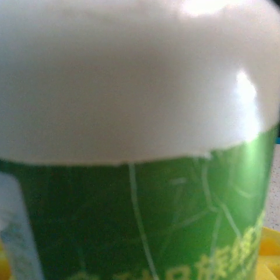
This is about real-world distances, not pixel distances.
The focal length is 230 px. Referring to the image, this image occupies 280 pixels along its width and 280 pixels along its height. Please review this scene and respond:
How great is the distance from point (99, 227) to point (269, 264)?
0.04 metres

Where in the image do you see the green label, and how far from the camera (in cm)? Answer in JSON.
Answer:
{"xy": [146, 216], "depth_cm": 4.7}

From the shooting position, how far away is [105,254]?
0.05 metres

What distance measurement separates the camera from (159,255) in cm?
5.0

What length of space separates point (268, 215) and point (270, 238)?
0.34 meters

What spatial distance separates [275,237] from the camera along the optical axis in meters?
0.07

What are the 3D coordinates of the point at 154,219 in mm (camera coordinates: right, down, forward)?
(3, 17, 48)

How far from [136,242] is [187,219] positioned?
0.01 m

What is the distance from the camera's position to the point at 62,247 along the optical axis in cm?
4.9

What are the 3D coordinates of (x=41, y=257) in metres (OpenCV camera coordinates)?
(-0.022, 0.026, 0.050)

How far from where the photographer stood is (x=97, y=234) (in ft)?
0.16

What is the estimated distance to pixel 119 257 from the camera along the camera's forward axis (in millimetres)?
49

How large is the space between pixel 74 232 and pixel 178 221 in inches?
0.87

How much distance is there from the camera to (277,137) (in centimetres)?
61.0

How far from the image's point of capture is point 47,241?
4.9 cm
